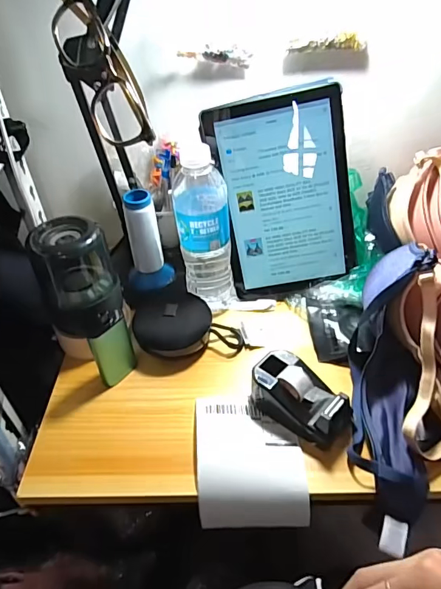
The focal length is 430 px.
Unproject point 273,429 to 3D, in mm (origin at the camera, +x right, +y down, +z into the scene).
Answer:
(54, 136, 437)

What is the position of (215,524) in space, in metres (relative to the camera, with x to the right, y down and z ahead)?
(-0.004, 0.208, 0.392)

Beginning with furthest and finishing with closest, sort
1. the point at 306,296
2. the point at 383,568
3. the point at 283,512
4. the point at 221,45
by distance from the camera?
the point at 306,296
the point at 221,45
the point at 283,512
the point at 383,568

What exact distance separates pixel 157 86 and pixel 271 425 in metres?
0.423

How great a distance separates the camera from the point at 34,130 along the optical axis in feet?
1.902

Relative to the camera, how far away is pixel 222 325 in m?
0.550

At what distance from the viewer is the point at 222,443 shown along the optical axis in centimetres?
41.6

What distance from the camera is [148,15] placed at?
1.668 feet

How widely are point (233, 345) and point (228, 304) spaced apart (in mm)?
78

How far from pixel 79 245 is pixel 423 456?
38.8cm

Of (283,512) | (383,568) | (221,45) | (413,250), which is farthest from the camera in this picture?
(221,45)

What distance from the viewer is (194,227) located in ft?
1.555

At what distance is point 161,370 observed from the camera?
508 mm

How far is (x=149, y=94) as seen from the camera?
54.1 cm

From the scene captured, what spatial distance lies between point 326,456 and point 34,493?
0.279m

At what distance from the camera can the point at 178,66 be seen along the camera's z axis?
1.730ft

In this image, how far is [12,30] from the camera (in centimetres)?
50.1

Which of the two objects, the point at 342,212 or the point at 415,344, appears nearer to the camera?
the point at 415,344

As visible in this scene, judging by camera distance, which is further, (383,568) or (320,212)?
(320,212)

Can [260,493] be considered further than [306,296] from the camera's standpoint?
No

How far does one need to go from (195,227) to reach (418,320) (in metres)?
0.246

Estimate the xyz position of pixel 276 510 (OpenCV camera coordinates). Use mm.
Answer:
(50, 195, 391)

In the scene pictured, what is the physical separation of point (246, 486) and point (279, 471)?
3.4 centimetres
